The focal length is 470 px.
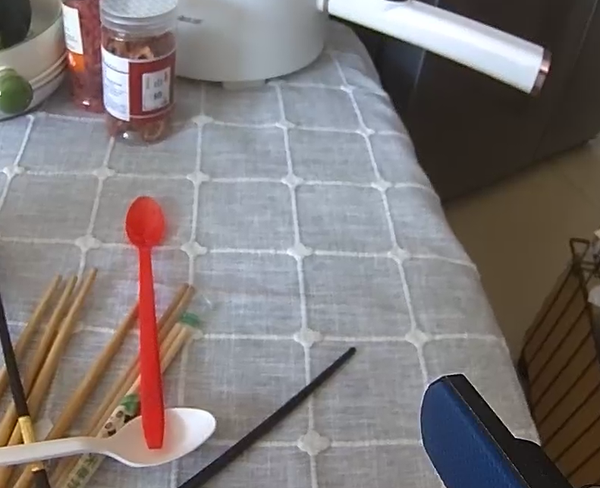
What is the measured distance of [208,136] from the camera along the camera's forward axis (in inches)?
17.73

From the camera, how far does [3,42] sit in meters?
0.39

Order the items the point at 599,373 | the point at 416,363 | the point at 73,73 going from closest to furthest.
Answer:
the point at 416,363 → the point at 73,73 → the point at 599,373

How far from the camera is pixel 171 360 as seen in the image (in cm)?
30.4

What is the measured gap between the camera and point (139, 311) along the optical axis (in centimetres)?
31.5

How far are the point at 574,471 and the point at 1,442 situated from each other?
0.54m

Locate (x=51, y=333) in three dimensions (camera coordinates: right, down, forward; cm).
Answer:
(-14.4, 5.5, 29.7)

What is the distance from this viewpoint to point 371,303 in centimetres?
36.3

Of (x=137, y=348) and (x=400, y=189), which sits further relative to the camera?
(x=400, y=189)

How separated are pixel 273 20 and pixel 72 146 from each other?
0.21 meters

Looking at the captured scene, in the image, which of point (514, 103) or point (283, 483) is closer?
point (283, 483)

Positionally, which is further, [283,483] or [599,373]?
[599,373]

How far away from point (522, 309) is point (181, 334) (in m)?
0.64

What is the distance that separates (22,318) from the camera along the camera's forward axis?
0.30m

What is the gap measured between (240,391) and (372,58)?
0.50m

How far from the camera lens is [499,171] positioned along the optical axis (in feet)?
3.16

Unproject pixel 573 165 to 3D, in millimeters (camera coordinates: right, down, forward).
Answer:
(639, -167, 1149)

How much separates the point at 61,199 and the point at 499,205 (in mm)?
790

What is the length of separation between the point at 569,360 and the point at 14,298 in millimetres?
562

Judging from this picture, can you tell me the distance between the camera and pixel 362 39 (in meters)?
0.67

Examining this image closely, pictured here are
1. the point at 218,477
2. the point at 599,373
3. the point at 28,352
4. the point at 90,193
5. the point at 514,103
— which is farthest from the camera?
the point at 514,103

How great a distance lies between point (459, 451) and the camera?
9.8cm

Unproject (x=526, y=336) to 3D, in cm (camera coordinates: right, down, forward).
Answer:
(31.1, 12.6, 69.9)
